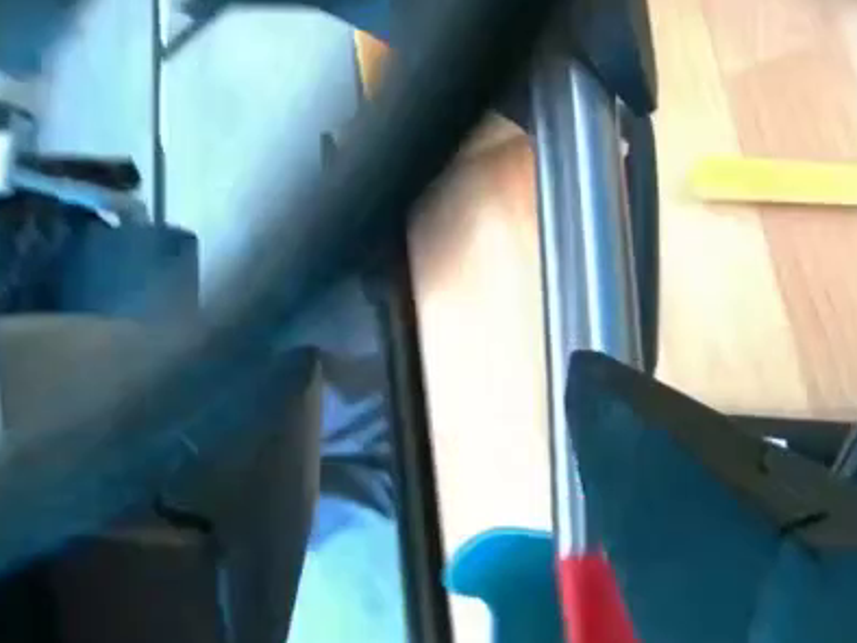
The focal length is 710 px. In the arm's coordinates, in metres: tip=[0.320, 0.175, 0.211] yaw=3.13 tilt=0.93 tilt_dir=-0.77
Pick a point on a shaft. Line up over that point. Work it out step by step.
Shaft: pixel (575, 244)
Spot straight below the gripper: (825, 407)
Error right in the picture ≈ 0.011 m, after correcting for the viewing angle (in raw pixels, the point is left of the landing spot)
Error up in the picture ≈ 0.024 m
Picture right, in the arm's axes = (cos(yaw), sin(yaw)) = (cos(3.13), sin(3.13)) = (-1.000, 0.012)
Picture up, in the arm's axes = (-sin(yaw), cos(yaw)) = (-0.012, -1.000)
Move = error right × picture right + error up × picture up = 0.011 × (-1.000, 0.012) + 0.024 × (-0.012, -1.000) = (-0.011, -0.024) m
New position = tip + move = (0.320, 0.175) + (-0.011, -0.024) = (0.309, 0.151) m
Distance to move = √((-0.011)² + (-0.024)²) = 0.026 m
Lined up to begin with (within 0.02 m)? 0.026 ≥ 0.02, so no
